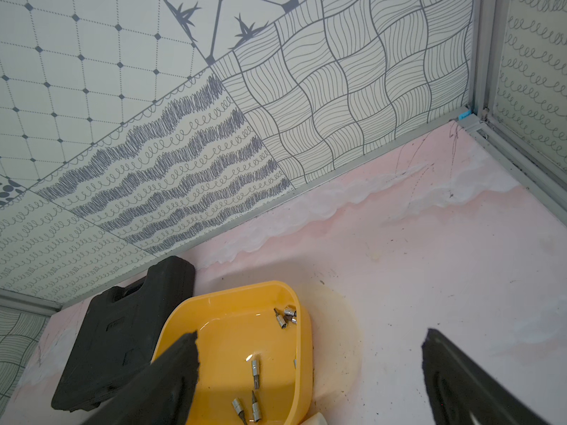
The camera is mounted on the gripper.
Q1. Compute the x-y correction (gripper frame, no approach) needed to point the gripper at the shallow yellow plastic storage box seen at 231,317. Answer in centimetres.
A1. left: 13.1 cm and down: 24.8 cm

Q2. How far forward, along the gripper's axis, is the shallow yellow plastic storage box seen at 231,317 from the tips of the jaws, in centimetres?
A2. ~21.9 cm

